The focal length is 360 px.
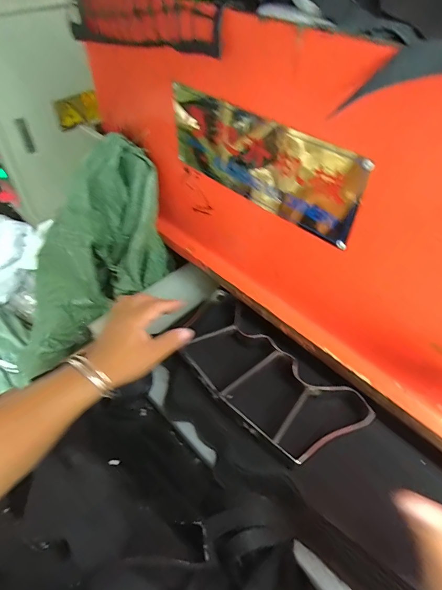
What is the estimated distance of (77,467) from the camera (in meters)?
0.43

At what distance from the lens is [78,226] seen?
0.58m

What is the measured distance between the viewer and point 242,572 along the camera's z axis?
14.58 inches

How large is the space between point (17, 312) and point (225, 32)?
3.459 feet

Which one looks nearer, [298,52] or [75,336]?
[298,52]

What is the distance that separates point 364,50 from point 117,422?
20.66 inches

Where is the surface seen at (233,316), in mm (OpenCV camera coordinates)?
(19, 32, 549)

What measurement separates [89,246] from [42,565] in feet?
1.35

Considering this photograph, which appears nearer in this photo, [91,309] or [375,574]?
[375,574]

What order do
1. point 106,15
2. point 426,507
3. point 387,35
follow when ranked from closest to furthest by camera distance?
point 426,507 → point 387,35 → point 106,15

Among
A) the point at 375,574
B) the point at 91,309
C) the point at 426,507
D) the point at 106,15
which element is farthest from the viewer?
the point at 91,309

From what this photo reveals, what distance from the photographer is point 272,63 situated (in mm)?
334

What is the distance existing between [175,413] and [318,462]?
198 mm

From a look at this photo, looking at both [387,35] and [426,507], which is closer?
[426,507]

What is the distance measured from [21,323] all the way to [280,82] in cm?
110.3

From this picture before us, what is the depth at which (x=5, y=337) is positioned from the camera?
1059 millimetres

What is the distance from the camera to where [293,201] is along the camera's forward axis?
0.61 meters

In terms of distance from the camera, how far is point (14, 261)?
1.09 metres

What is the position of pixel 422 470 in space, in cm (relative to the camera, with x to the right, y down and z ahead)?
(24.1, 21.0, 42.8)

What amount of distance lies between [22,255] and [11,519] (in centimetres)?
90.6

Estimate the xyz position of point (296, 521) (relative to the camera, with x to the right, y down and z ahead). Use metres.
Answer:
(0.082, 0.245, 0.389)

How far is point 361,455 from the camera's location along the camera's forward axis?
0.46 meters

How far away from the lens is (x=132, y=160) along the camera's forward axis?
1.790 feet
